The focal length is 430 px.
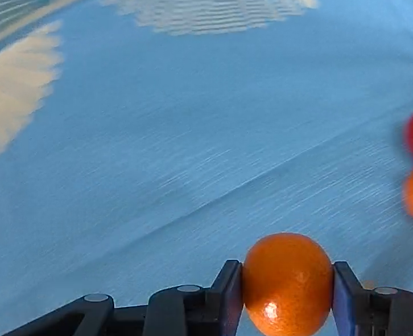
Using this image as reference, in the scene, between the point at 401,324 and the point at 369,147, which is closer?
the point at 401,324

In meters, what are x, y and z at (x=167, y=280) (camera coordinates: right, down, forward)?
(-0.024, 0.064, 0.240)

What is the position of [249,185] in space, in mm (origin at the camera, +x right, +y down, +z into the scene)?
(26, 11, 256)

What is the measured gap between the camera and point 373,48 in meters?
0.280

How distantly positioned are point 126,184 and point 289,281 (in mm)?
167

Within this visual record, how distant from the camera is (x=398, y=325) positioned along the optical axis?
3.08 inches

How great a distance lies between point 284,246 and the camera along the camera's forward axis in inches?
5.31

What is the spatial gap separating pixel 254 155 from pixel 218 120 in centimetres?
3.7

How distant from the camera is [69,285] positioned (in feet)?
0.823

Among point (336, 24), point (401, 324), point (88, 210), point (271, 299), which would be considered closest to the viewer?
point (401, 324)

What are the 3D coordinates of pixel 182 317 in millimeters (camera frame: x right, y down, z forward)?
(-6, 33, 90)

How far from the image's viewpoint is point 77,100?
312 mm

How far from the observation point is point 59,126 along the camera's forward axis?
305mm

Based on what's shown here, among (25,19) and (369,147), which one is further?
(25,19)

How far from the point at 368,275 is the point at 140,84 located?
0.671 feet

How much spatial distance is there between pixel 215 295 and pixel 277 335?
0.038 metres

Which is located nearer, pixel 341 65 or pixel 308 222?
pixel 308 222

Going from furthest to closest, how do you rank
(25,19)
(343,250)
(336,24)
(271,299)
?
1. (25,19)
2. (336,24)
3. (343,250)
4. (271,299)

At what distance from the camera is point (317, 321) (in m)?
0.128

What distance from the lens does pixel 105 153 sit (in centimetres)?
28.7

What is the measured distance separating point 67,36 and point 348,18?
0.743ft

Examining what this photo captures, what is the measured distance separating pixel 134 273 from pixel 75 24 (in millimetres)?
211

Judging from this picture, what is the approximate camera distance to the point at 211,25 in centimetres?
31.9
